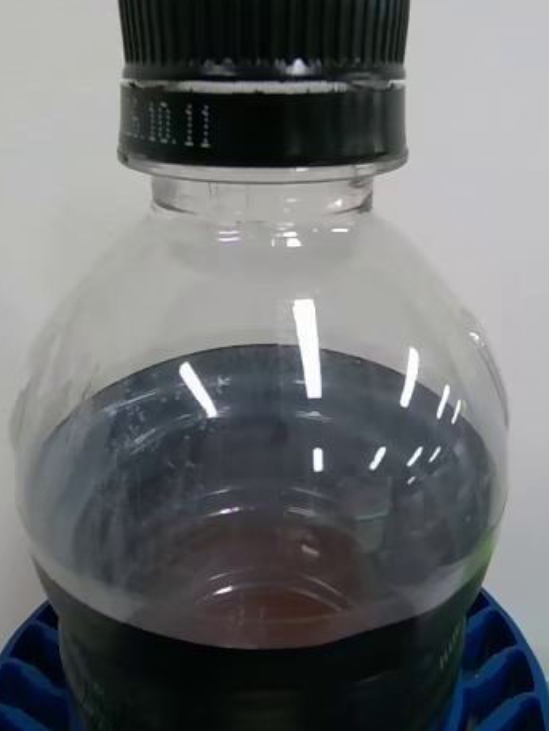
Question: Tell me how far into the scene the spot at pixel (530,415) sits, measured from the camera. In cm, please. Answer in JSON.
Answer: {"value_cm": 24.6}

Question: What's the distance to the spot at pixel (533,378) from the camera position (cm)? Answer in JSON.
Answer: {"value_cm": 24.0}

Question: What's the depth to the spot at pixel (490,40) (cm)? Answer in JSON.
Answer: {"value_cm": 20.9}

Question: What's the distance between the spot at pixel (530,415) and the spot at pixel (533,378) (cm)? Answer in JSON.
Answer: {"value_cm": 1.6}

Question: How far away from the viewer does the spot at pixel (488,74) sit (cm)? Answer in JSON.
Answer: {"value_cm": 21.0}

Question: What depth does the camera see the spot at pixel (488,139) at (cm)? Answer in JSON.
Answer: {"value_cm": 21.4}

